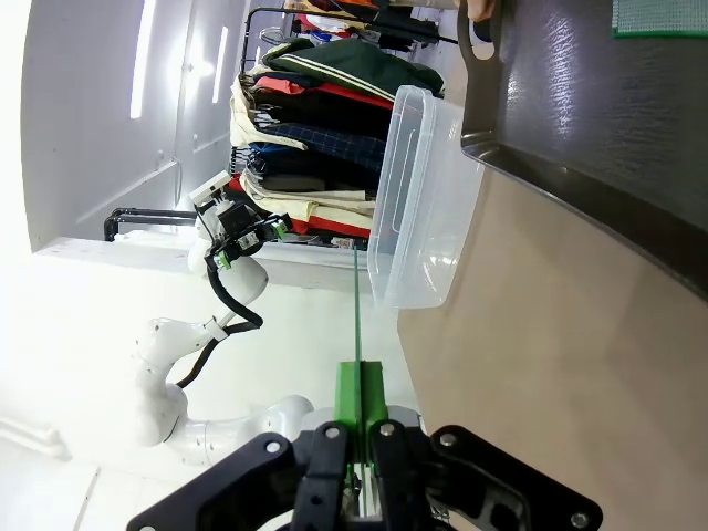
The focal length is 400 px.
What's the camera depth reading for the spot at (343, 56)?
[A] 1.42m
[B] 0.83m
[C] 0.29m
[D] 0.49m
A
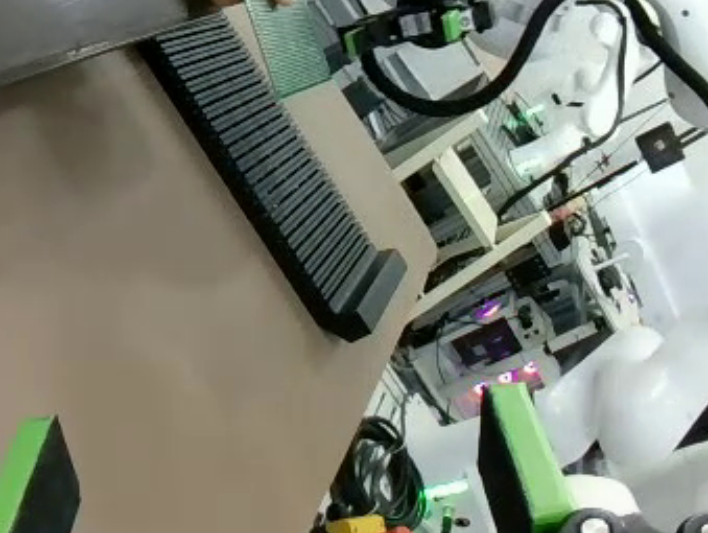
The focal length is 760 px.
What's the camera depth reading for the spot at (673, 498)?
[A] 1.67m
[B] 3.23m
B
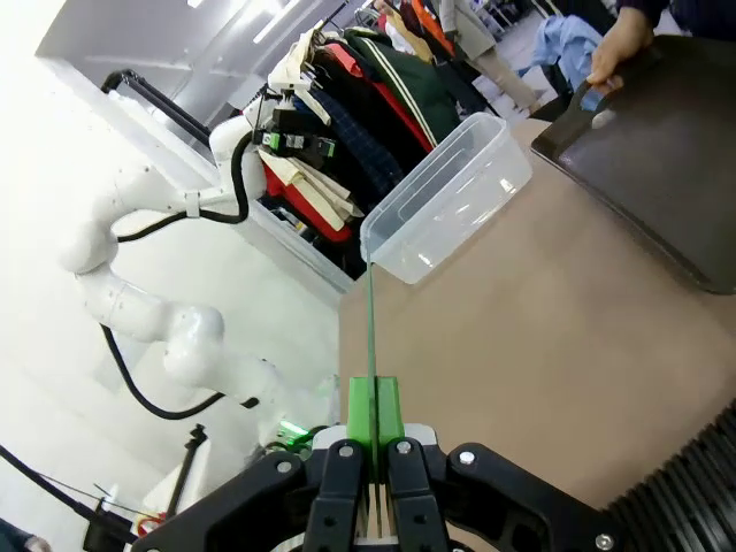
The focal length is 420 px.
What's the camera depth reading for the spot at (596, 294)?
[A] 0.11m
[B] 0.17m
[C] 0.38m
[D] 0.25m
C
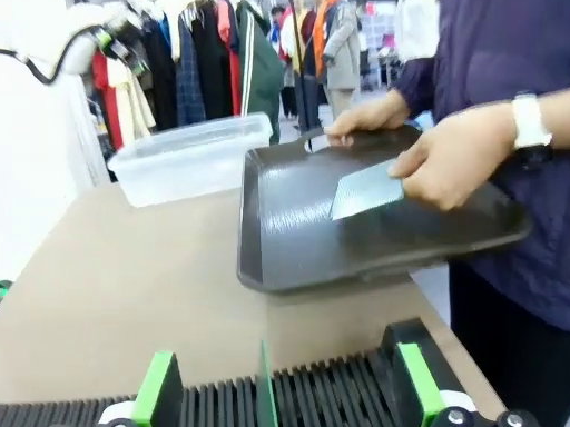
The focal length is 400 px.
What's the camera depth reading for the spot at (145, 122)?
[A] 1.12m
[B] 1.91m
B
